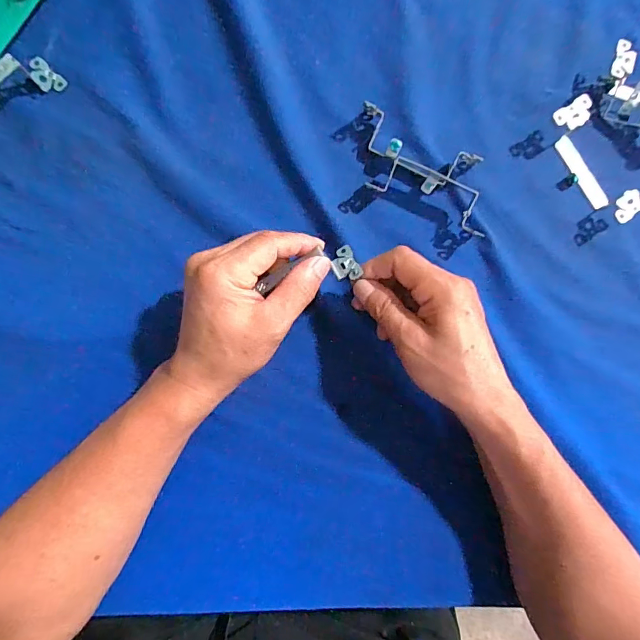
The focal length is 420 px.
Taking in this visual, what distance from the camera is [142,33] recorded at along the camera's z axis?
0.369 metres

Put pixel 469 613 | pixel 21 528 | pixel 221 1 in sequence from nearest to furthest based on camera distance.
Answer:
pixel 21 528
pixel 221 1
pixel 469 613

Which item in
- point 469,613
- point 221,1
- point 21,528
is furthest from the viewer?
point 469,613

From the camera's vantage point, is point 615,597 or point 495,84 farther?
point 495,84

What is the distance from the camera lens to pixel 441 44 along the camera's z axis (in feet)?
1.247

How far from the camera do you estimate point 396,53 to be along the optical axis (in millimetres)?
373

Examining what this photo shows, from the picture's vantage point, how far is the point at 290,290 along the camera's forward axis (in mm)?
282

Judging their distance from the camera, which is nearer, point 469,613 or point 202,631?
point 202,631

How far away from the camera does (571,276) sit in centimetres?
36.2

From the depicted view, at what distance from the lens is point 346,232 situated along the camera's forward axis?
0.355m

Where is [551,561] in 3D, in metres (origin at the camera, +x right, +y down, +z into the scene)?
(0.165, 0.173, 0.281)

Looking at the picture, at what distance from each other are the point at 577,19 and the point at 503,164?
15.0 cm

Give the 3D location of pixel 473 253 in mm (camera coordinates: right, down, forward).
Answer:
(133, -55, 359)

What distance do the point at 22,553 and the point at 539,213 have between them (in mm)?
455

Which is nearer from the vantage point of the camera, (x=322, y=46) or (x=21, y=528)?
(x=21, y=528)

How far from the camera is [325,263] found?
293 mm

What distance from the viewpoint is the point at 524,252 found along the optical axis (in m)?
0.360

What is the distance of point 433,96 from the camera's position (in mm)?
374

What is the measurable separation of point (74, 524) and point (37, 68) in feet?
1.156

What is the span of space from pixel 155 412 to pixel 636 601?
1.130ft

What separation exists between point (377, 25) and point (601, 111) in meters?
0.209

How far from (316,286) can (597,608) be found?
292 mm

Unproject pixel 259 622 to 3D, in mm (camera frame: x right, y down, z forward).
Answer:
(-56, 282, 372)
